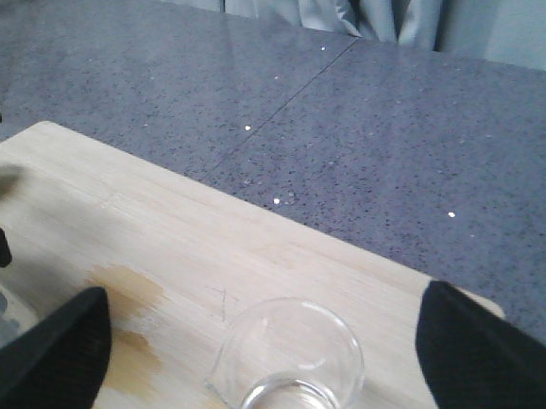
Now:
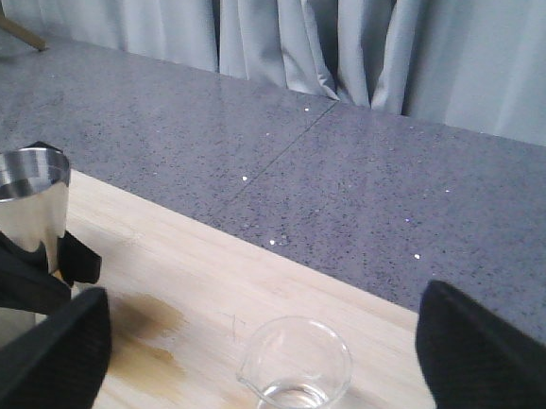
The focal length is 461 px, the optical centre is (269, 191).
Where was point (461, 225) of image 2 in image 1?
[506, 176]
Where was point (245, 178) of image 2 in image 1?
[248, 128]
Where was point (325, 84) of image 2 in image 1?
[344, 18]
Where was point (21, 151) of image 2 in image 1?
moved
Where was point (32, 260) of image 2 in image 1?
moved
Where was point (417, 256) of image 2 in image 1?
[451, 214]
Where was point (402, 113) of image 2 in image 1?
[435, 49]
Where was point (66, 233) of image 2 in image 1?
moved
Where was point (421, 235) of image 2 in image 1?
[457, 189]
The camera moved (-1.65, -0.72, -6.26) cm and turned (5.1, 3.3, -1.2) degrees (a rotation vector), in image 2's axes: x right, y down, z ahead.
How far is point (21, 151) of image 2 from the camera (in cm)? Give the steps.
Match in image 1: it moved, so can't triangulate
Estimated depth ≈ 23.1 cm
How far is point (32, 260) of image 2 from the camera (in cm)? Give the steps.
Match in image 1: it moved, so can't triangulate
Estimated depth ≈ 22.9 cm
